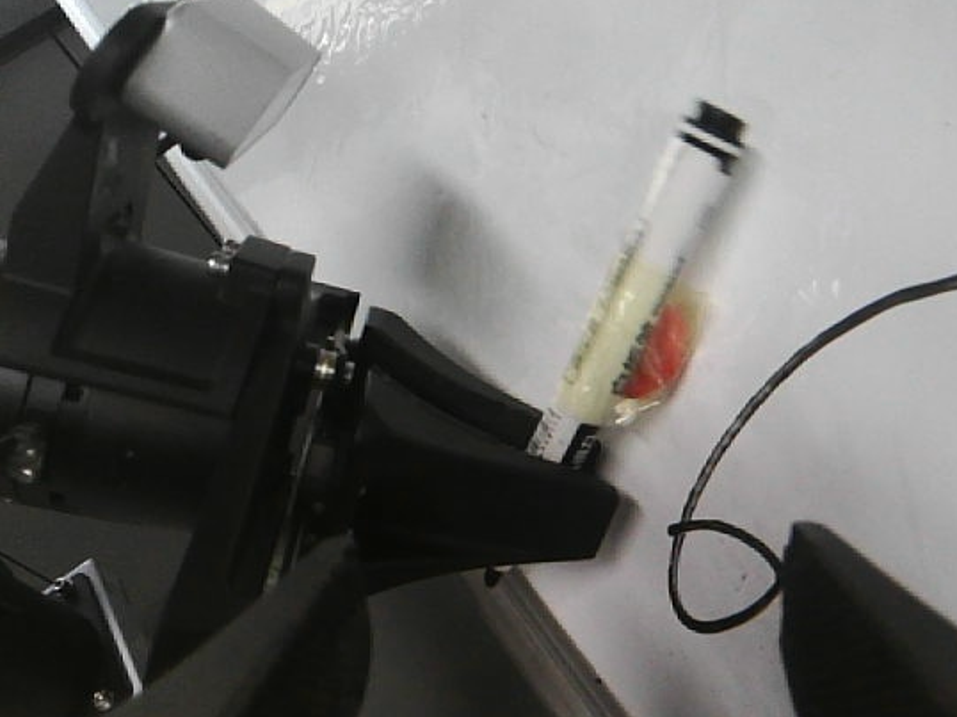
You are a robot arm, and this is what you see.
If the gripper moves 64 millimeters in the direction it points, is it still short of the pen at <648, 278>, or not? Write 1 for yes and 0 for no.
1
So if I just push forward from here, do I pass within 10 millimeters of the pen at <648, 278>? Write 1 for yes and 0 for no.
0
